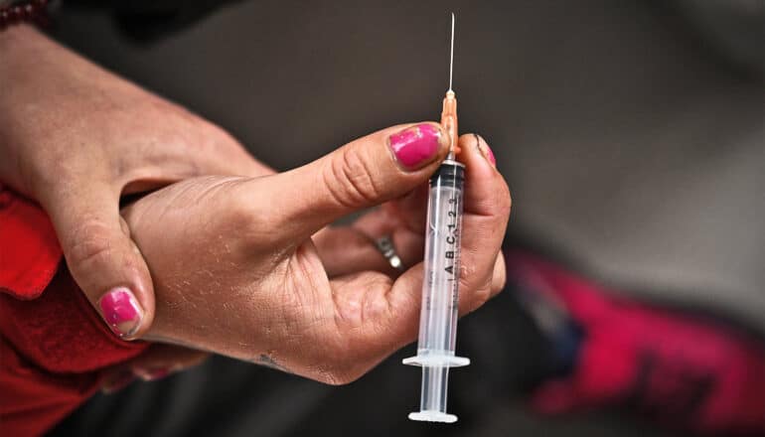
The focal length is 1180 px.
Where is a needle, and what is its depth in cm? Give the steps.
Pixel: (451, 105)
Endpoints: (451, 158), (452, 12)
Size in pixels = √((452 − 451)² + (158 − 12)²) = 146 px
Physical size ≈ 4.6 cm
Distance from the camera = focal length × physical size ÷ size in pixels = 1180 × 4.6 ÷ 146 = 37.2 cm
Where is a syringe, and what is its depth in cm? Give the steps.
Pixel: (442, 276)
Endpoints: (433, 419), (451, 41)
Size in pixels = √((451 − 433)² + (419 − 41)²) = 378 px
Physical size ≈ 12.1 cm
Distance from the camera = focal length × physical size ÷ size in pixels = 1180 × 12.1 ÷ 378 = 37.8 cm
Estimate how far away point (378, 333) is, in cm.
38.5
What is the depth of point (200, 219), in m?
0.38
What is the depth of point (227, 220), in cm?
36.9
